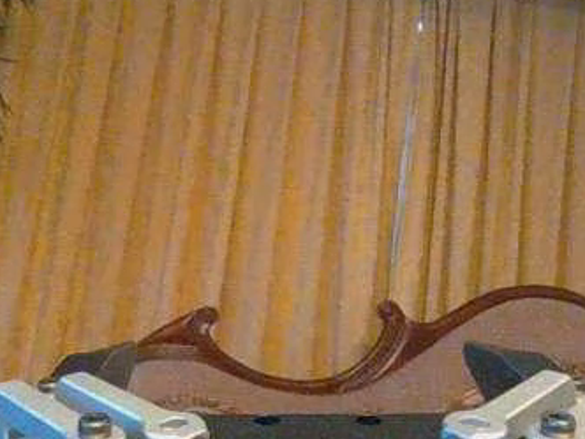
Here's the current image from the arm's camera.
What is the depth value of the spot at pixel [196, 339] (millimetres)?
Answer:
2051 millimetres.
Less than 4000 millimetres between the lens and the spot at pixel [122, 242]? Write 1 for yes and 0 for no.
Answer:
1
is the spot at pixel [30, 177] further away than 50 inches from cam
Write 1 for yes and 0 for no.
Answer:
1
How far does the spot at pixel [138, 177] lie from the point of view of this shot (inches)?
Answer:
101.3 inches.
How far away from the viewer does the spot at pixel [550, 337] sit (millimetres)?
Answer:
2162 millimetres.
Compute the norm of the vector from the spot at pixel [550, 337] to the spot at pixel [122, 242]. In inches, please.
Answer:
58.9 inches.
